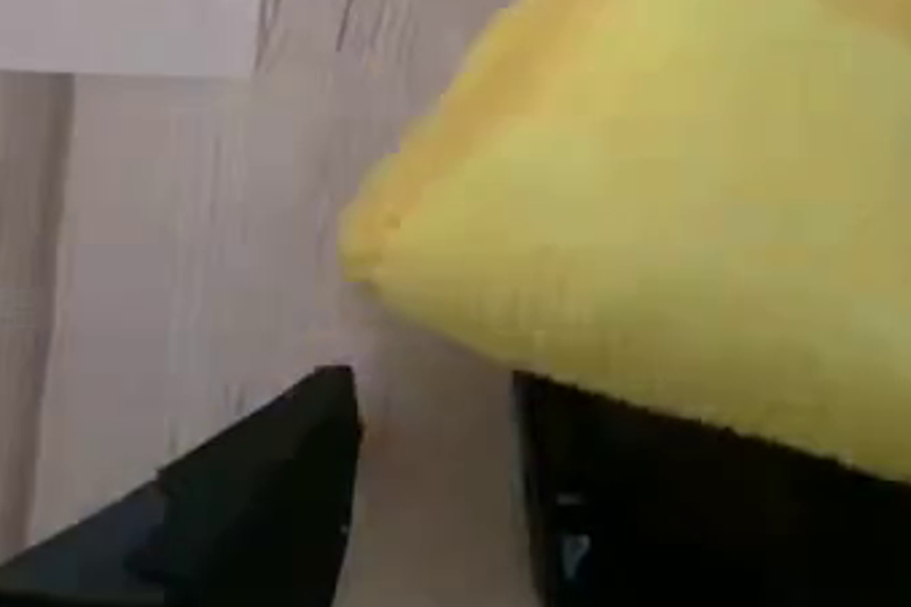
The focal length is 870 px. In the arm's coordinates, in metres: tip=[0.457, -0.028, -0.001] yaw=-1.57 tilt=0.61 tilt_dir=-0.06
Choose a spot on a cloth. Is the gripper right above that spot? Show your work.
Cloth: pixel (869, 232)
Going straight down, the gripper lands at: (552, 415)
Gap right in the picture ≈ 0.024 m
Gap up in the picture ≈ 0.013 m
Picture right, in the arm's axes = (cos(yaw), sin(yaw)) = (cos(-1.57), sin(-1.57)) = (0.001, -1.000)
Picture up, in the arm's axes = (-sin(yaw), cos(yaw)) = (1.000, 0.001)
Move = gap right * picture right + gap up * picture up = 0.024 * (0.001, -1.000) + 0.013 * (1.000, 0.001) = (0.013, -0.024) m
New position = tip + move = (0.457, -0.028) + (0.013, -0.024) = (0.470, -0.052) m
Length of the move = sqrt(0.013^2 + (-0.024)^2) = 0.027 m
Lined up (within 0.02 m)? 0.027 >= 0.02, so no
